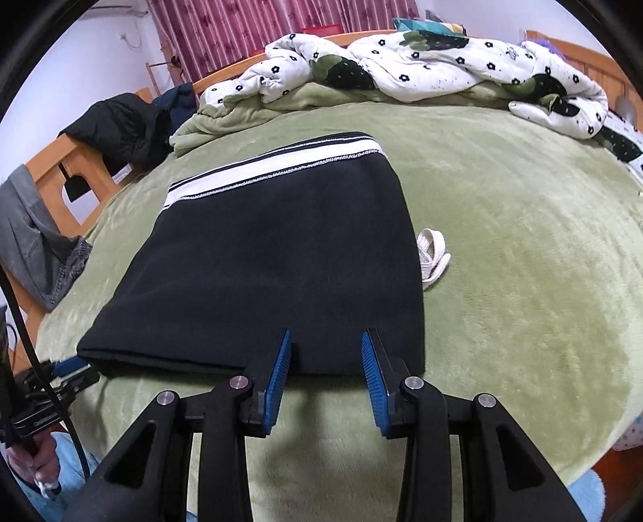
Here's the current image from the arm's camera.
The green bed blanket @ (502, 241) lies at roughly 7 in from the camera.
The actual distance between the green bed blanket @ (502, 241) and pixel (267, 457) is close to 10 in.
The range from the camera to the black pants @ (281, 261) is 7 in.
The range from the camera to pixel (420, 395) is 3 in.
